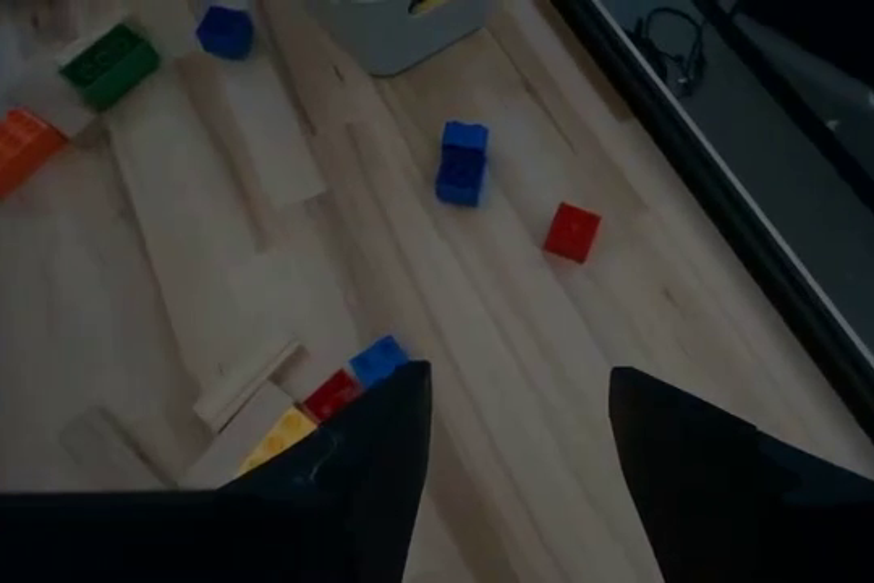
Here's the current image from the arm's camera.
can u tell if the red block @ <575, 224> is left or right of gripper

right

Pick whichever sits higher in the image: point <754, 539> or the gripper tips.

the gripper tips

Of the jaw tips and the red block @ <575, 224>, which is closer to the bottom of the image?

the jaw tips

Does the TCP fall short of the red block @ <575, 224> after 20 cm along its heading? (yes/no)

yes

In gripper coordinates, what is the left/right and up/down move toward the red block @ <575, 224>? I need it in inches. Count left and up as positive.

-2.3, -1.1

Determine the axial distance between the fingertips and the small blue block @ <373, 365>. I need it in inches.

7.9

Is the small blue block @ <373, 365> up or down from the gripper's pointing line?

down

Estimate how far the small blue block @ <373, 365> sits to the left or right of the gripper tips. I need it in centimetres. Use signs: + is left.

7.6

